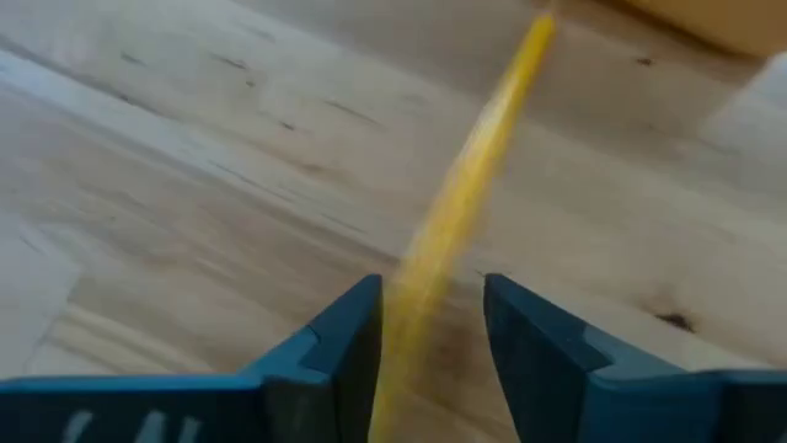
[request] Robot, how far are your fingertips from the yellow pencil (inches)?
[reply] Distance is 0.4 inches.
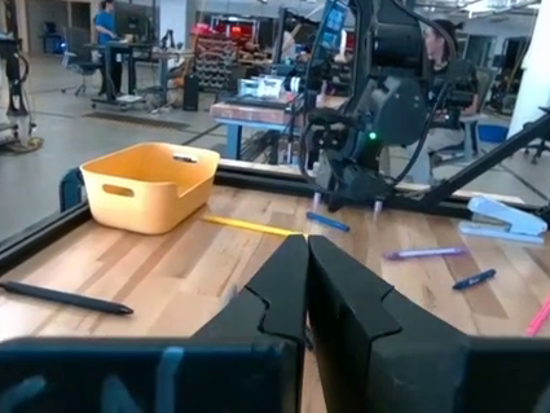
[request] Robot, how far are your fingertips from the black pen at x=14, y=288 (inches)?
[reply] Distance is 16.4 inches.
